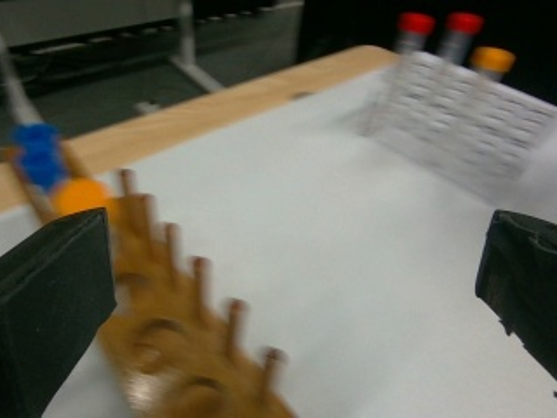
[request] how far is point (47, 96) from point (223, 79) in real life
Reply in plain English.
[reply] The direct distance between point (223, 79) and point (47, 96) works out to 0.769 m.
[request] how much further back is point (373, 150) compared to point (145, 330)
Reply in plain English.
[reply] The depth gap between point (145, 330) and the farther point (373, 150) is 0.195 m.
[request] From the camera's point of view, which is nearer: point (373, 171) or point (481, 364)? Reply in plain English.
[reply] Of point (373, 171) and point (481, 364), the camera is closer to point (481, 364).
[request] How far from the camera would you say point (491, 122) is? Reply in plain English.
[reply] Point (491, 122) has a depth from the camera of 0.342 m.
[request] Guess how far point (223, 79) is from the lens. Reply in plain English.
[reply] From the lens, point (223, 79) is about 1.796 m away.
